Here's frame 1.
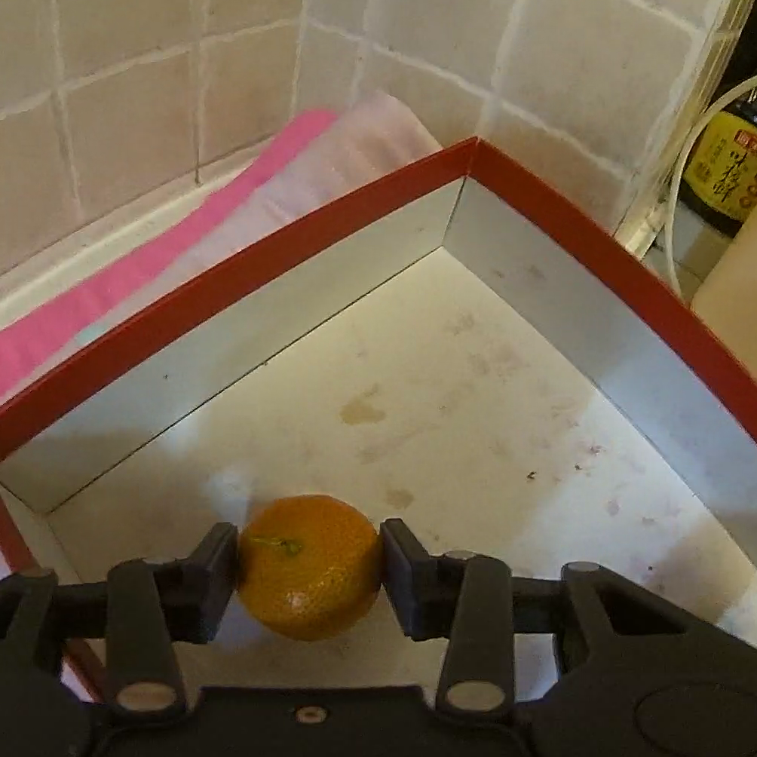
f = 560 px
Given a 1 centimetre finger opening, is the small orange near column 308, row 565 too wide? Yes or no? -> yes
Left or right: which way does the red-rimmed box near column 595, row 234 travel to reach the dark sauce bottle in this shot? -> right
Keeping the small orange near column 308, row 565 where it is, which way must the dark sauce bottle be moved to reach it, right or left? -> left
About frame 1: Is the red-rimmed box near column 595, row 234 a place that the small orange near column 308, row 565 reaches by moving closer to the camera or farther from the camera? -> farther
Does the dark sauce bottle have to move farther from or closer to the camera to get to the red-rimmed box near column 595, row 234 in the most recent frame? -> closer
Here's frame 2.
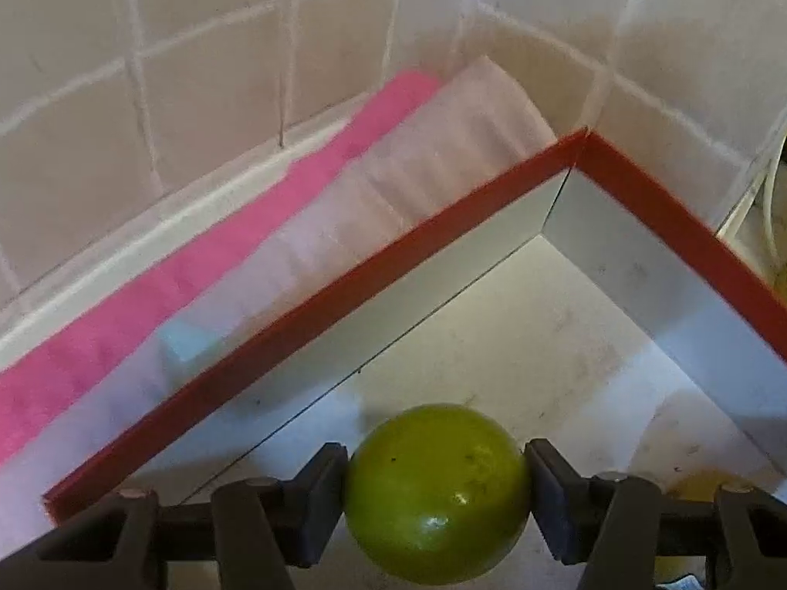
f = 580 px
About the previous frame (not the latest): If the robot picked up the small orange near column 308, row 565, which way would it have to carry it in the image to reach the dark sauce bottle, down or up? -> up
